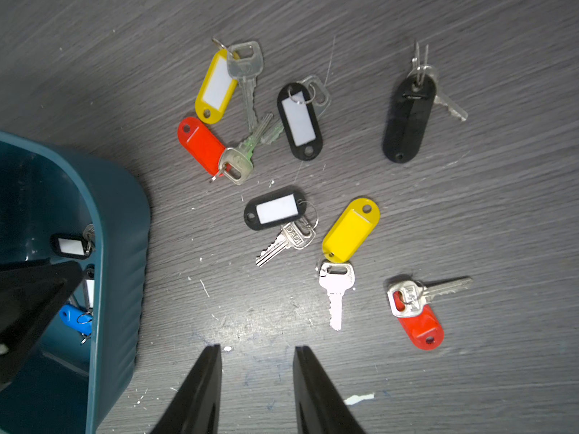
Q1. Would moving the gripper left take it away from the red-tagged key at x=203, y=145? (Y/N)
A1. N.

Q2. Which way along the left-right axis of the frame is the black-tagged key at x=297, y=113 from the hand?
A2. Right.

